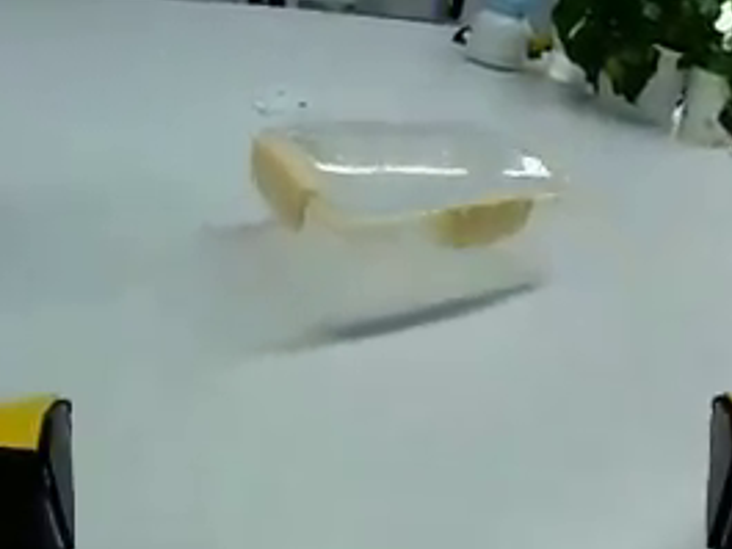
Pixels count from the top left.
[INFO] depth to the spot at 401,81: 0.762 m
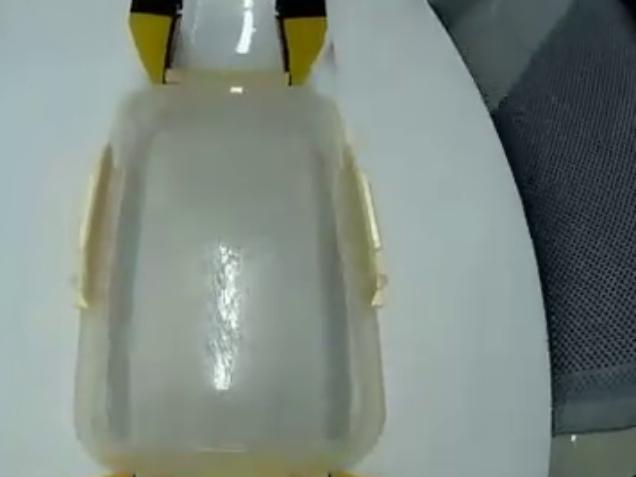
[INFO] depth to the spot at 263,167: 0.192 m
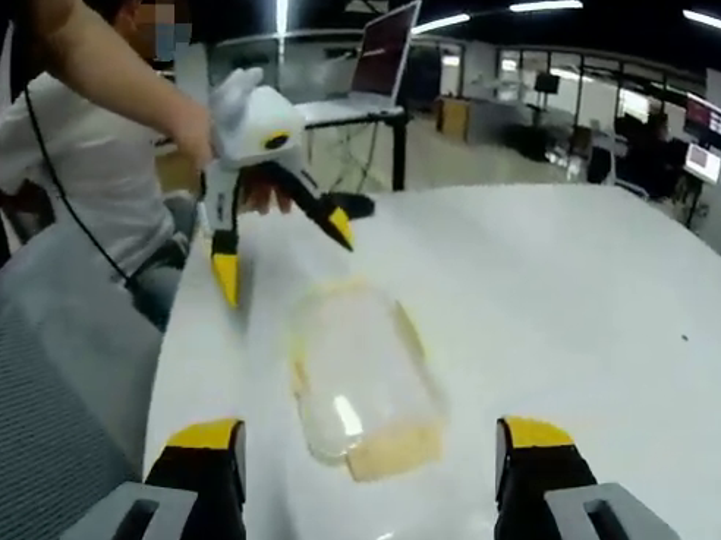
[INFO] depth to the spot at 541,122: 3.602 m
